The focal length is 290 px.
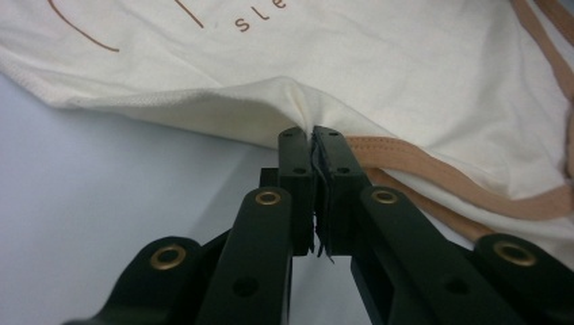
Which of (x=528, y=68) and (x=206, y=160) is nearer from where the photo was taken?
(x=206, y=160)

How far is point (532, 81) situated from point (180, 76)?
204 millimetres

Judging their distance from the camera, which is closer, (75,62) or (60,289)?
(60,289)

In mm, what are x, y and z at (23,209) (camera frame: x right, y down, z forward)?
(-98, 17, 108)

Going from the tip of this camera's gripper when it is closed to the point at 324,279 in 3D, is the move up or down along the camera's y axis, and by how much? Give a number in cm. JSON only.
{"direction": "down", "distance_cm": 4.4}

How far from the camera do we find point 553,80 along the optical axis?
0.595 feet

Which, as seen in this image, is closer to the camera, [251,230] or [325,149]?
[251,230]

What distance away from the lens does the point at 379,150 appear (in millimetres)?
125

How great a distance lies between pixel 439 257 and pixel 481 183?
0.10m

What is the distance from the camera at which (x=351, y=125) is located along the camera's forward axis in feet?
0.43

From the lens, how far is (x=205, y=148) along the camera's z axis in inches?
4.96

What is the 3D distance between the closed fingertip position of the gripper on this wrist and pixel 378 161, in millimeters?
30

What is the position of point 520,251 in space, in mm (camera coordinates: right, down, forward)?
(49, 18, 61)

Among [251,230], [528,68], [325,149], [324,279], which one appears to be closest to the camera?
[251,230]

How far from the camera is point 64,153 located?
0.12 meters

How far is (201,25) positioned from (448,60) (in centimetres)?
14.3

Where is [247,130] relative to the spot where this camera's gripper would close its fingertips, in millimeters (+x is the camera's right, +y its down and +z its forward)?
(-26, -15, 8)

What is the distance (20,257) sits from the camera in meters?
0.10

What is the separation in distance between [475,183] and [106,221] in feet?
0.50

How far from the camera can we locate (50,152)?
0.385 ft

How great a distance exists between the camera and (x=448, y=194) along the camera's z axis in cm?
12.1

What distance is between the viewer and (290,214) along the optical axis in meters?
0.07

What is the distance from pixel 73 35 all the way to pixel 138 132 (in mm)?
62

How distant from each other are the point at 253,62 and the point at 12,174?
11.0cm

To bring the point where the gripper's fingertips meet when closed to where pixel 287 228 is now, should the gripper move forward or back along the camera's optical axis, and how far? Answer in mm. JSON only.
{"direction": "back", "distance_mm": 46}

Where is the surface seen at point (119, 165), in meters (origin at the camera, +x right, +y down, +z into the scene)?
(-0.068, 0.001, 0.119)

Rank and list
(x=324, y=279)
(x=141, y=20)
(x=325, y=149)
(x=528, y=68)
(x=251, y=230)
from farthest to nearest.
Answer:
1. (x=528, y=68)
2. (x=141, y=20)
3. (x=324, y=279)
4. (x=325, y=149)
5. (x=251, y=230)
